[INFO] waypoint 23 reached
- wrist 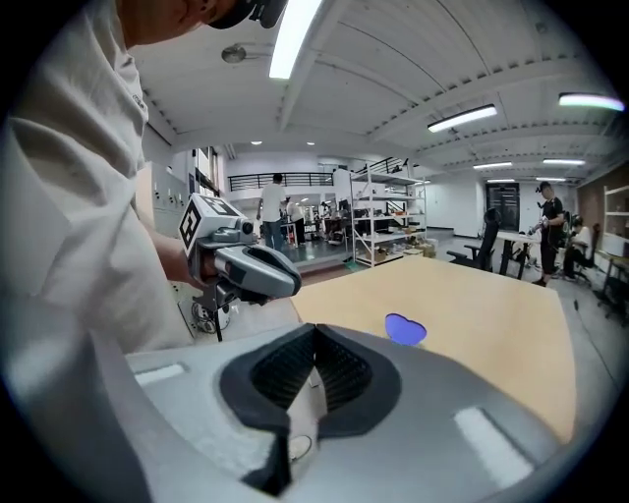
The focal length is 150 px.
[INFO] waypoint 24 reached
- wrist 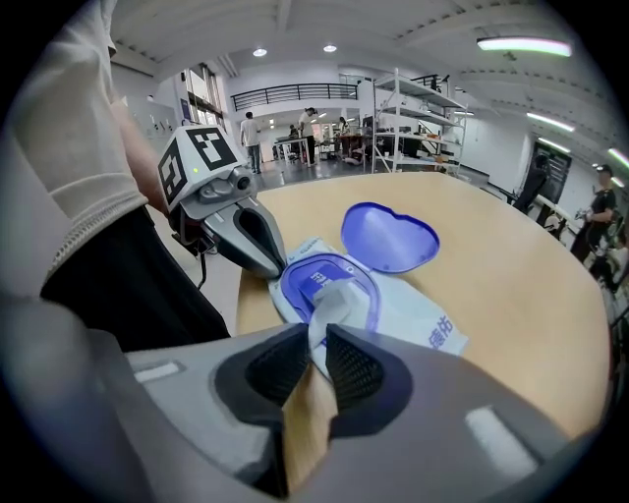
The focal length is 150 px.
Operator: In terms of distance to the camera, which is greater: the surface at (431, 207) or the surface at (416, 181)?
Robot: the surface at (416, 181)
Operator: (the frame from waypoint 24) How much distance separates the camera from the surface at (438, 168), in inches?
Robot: 102.7 inches
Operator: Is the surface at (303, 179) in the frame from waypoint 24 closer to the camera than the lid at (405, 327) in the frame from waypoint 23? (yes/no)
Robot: no
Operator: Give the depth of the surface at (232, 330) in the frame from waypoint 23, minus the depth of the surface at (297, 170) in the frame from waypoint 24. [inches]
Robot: -80.1 inches
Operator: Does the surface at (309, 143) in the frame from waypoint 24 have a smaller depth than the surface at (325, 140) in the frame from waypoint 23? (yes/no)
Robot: no
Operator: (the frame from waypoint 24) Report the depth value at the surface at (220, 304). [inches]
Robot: 43.8 inches
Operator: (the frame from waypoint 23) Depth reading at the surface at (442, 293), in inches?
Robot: 20.3 inches
